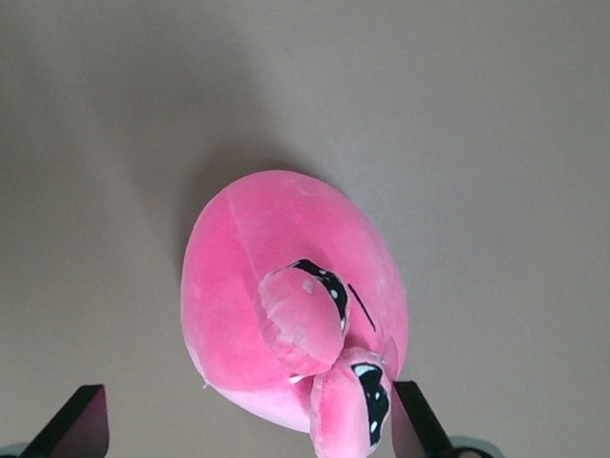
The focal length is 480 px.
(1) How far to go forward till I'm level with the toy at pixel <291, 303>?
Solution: Close to 0.048 m.
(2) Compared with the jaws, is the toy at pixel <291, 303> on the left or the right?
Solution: Right, no doubt.
